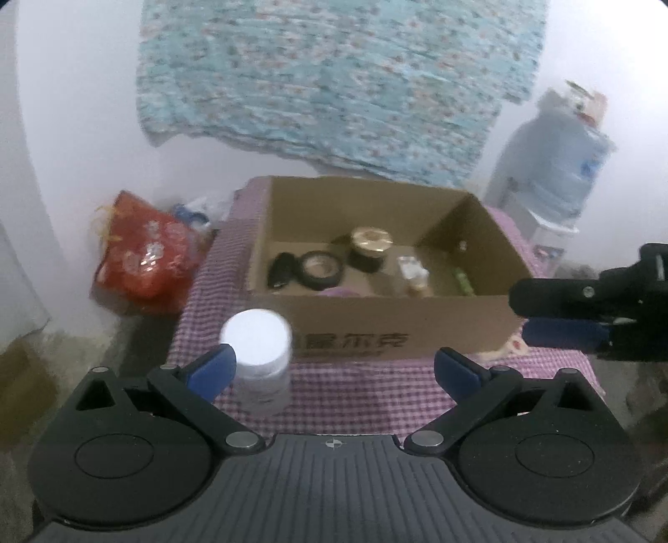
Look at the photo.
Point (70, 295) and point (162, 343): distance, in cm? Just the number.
31.9
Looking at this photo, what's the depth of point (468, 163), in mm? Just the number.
1016
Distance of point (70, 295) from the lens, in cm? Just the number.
64.5
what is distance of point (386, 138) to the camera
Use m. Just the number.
0.962
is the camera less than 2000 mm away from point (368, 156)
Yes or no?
Yes.
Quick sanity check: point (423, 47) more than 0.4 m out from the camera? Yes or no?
Yes.
